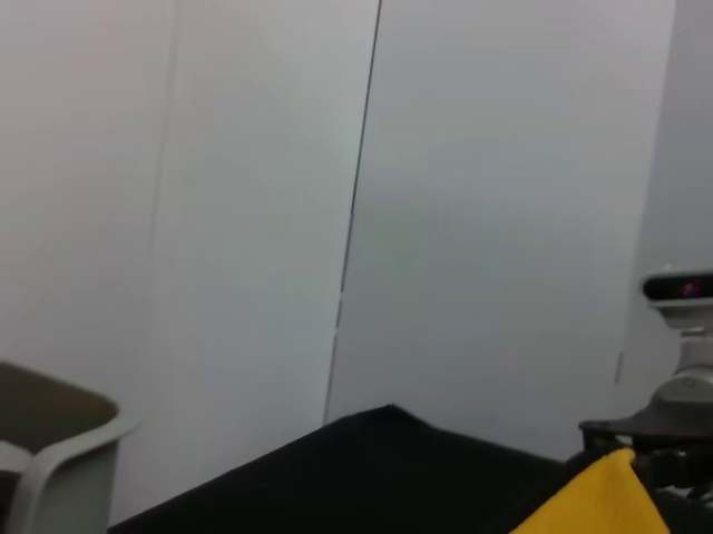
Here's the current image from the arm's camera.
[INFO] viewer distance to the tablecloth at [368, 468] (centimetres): 78.0
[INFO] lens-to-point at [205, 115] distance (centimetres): 63.6
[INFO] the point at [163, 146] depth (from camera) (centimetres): 59.4
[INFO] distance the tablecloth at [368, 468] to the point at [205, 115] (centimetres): 43.0
